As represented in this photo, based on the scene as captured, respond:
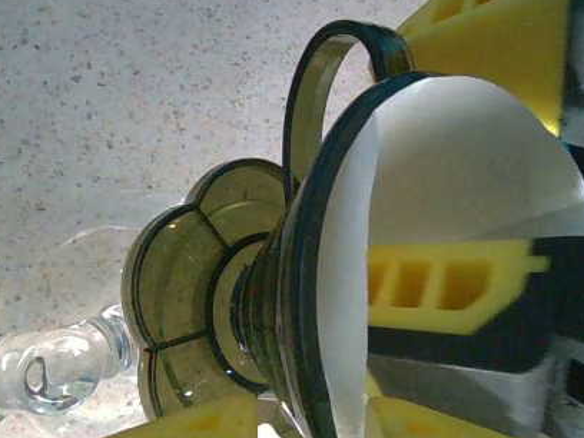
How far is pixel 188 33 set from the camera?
311 millimetres

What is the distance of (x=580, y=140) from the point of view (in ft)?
0.56

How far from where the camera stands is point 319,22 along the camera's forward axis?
382 millimetres

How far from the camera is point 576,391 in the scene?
98 mm

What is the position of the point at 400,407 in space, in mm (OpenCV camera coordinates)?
(16, 28, 83)

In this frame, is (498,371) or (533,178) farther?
(533,178)

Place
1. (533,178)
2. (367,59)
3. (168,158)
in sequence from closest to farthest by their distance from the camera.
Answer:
(533,178) < (168,158) < (367,59)

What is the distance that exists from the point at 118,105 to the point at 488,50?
0.19 m

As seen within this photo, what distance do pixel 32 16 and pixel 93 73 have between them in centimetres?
3.6

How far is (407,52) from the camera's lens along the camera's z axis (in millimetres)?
139

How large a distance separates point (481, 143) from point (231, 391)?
0.308 feet

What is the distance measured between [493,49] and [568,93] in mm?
26

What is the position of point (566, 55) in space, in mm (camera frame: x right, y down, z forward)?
(74, -44, 148)

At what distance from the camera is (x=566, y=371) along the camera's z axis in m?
0.10

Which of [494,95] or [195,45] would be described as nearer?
[494,95]

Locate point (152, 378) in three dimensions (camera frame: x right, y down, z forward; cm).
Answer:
(-3.7, 4.3, 15.0)

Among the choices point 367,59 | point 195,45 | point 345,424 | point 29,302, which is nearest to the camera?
point 345,424

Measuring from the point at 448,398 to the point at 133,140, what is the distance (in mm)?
219

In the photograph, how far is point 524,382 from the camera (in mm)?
89

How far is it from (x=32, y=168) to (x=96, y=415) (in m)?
0.11

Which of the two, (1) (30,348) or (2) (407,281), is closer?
(2) (407,281)

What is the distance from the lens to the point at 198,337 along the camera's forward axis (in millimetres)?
156

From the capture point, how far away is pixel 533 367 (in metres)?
0.09
